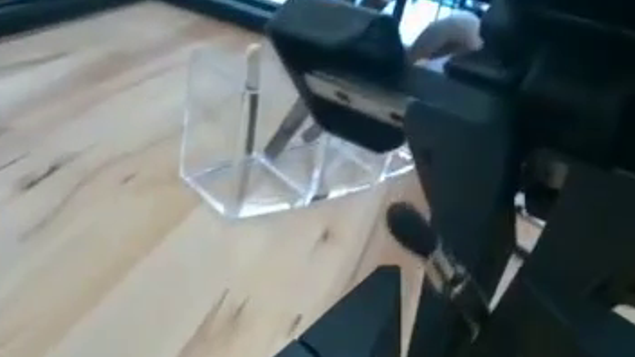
Next: depth of the surface at (163, 244) minus depth of the surface at (455, 208). (in inches)
Answer: 7.0
The surface at (18, 119) and the surface at (163, 244): distance? (in inches)
Answer: 5.9
So how far away from us is the surface at (543, 206) in this picture? (in inches)
Answer: 6.0
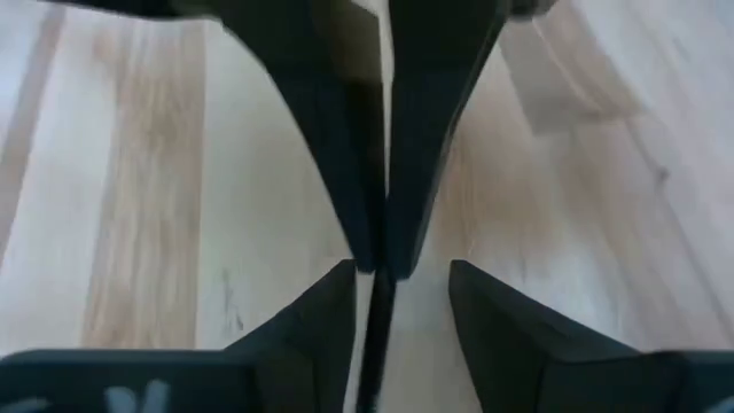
The surface at (484, 108) and the surface at (704, 149): distance? (in inches)
Answer: 2.8
So how far away from us is the surface at (665, 344) in this picture? (in inches)
Answer: 4.1
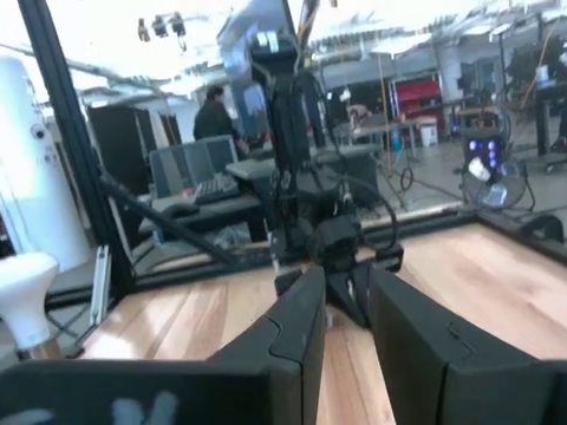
The surface at (494, 162) and the surface at (104, 86): distance? (in inches)
Answer: 163.8
So how far away from us is the surface at (494, 162) in this picture? (in inches)
Answer: 136.6
